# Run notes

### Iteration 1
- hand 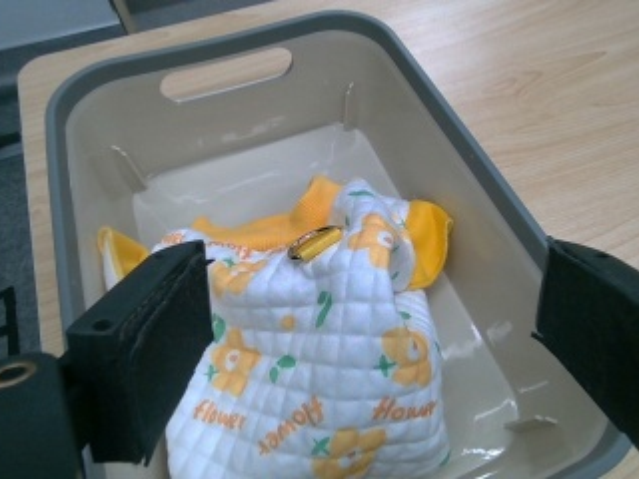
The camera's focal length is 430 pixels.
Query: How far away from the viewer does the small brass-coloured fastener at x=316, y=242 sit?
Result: It's roughly 7.0 inches from the lens.

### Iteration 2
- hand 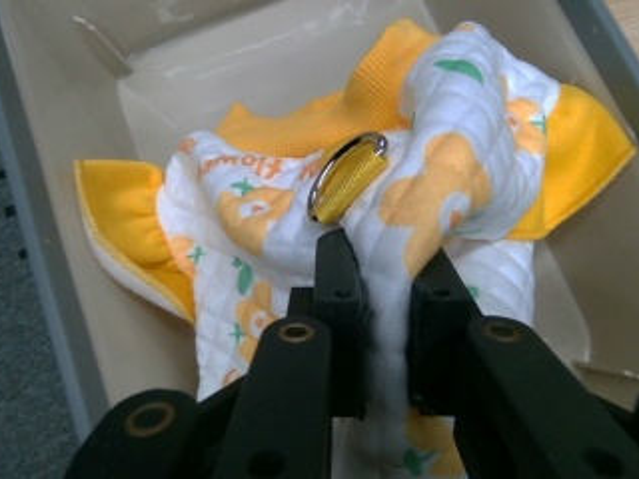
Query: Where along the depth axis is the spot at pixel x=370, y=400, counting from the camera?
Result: The depth is 3.4 inches.
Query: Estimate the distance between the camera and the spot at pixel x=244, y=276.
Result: It's about 5.8 inches away.
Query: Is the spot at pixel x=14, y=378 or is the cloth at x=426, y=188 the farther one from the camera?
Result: The spot at pixel x=14, y=378.
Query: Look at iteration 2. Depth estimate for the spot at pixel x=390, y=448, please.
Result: Depth: 3.4 inches.

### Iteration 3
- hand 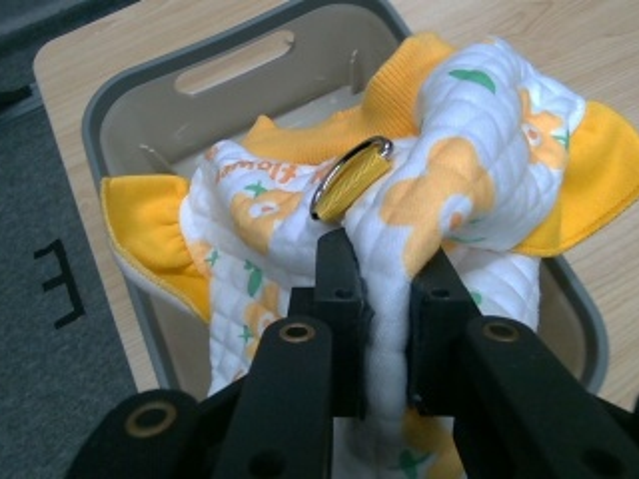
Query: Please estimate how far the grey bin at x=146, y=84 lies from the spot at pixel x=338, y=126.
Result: 6.2 inches or so.
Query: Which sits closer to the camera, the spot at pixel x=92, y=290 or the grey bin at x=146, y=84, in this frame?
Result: The grey bin at x=146, y=84, I think.

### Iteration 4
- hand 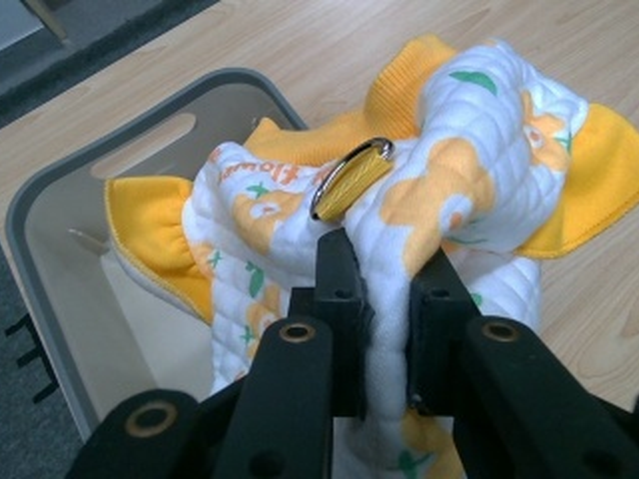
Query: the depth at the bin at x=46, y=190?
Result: Roughly 11.4 inches.

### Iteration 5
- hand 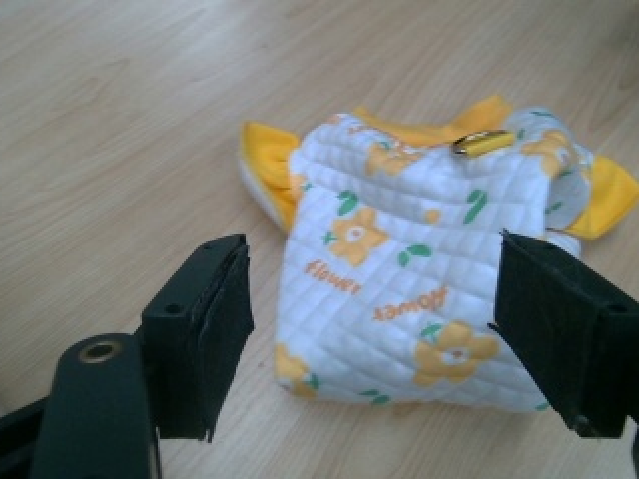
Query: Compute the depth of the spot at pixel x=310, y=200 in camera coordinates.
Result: I'd say 8.6 inches.
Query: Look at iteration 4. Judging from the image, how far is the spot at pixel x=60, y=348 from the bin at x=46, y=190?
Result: ~4.4 inches
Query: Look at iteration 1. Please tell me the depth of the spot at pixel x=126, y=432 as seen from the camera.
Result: Estimated at 2.6 inches.
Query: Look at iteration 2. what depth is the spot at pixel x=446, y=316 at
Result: About 3.0 inches.
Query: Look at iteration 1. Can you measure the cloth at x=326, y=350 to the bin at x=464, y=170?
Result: Just about 4.6 inches.
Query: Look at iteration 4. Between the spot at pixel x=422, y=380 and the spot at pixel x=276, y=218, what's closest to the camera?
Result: Closer: the spot at pixel x=422, y=380
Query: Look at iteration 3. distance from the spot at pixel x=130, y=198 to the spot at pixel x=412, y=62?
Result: Somewhere around 4.8 inches.
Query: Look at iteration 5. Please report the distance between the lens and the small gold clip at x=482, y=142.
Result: Roughly 6.7 inches from the viewpoint.
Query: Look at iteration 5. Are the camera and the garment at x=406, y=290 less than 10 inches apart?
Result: Yep
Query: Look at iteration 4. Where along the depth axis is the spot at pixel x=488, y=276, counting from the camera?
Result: 4.6 inches or so.
